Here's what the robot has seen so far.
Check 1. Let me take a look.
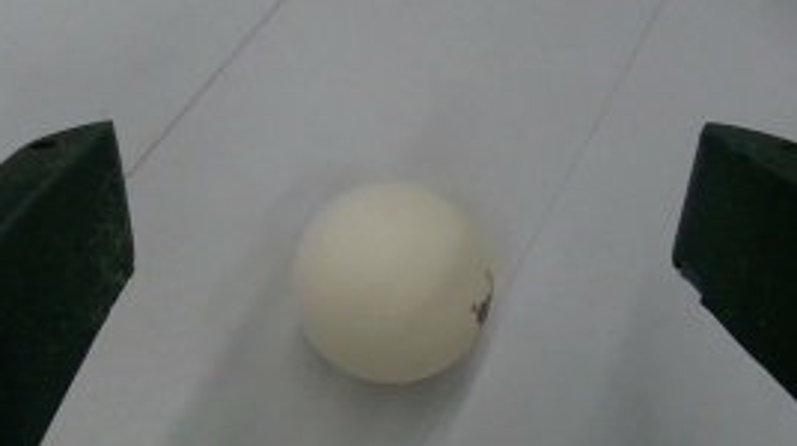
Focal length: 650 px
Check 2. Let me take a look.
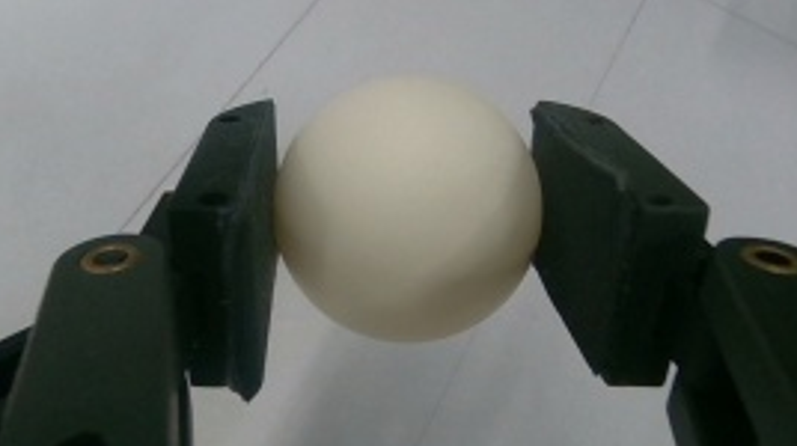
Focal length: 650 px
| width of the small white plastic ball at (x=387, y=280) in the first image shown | 38 millimetres. |
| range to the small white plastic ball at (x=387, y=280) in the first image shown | 116 millimetres. |
